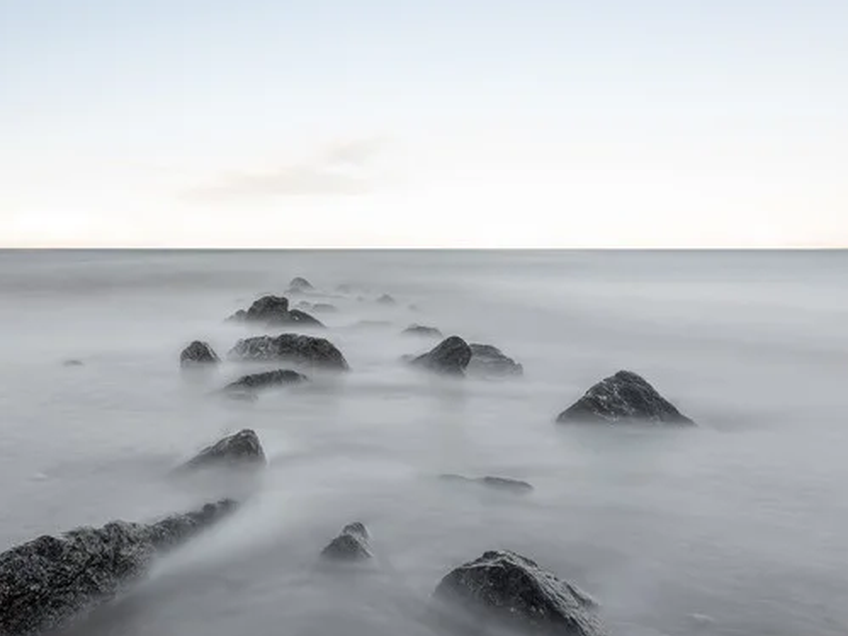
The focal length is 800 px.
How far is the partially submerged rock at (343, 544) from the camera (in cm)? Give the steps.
Edges: (320, 554), (372, 554)
Real span ≈ 33.5 cm
Span in the image = 372 - 320 = 52 px
Depth = focal length × real span / span in the image = 800 × 33.5 / 52 = 515.4 cm
